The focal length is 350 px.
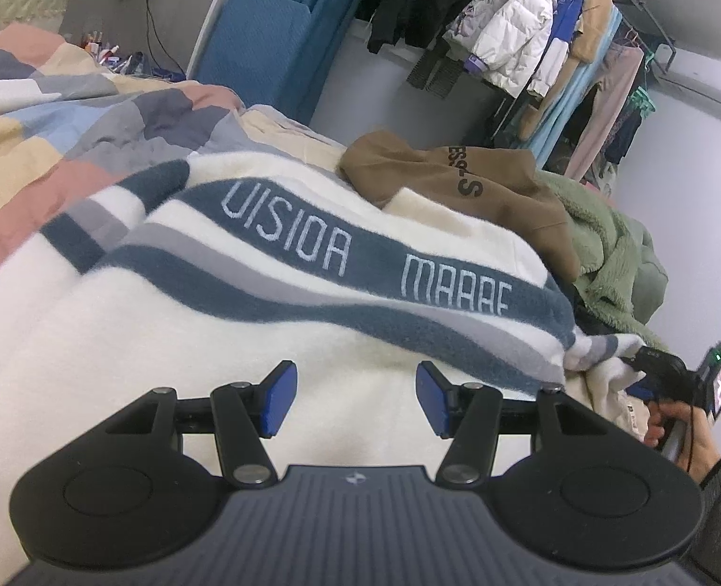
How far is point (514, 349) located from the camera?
32.9cm

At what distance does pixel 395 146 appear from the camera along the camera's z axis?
2.768 feet

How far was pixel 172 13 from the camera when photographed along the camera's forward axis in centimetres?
110.6

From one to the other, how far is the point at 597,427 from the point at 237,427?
9.0cm

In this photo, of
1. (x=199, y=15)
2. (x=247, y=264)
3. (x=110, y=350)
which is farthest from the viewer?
(x=199, y=15)

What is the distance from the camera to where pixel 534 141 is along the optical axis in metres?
1.51

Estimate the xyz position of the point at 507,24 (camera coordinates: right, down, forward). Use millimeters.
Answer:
(615, -1117, 1077)

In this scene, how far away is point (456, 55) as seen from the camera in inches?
61.91

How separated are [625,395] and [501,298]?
44.1cm

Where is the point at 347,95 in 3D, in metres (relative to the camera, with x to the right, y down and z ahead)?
(-0.095, -1.424, 2.291)

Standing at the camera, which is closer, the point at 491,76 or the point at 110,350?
the point at 110,350

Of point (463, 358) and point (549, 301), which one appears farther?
point (549, 301)

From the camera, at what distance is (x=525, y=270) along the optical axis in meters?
0.45

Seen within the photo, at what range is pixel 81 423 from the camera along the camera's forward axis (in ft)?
0.49

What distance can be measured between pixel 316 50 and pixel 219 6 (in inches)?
36.94

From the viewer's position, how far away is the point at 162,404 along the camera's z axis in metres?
0.08

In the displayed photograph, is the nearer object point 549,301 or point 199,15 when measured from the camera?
point 549,301

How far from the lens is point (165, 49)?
4.006ft

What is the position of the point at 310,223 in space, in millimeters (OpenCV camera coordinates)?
(-51, -72, 359)

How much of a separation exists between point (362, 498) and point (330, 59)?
259.8 cm

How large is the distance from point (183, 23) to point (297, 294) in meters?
1.71

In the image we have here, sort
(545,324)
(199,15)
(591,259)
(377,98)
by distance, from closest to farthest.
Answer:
(545,324) → (591,259) → (199,15) → (377,98)

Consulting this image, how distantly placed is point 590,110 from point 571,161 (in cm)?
35.2
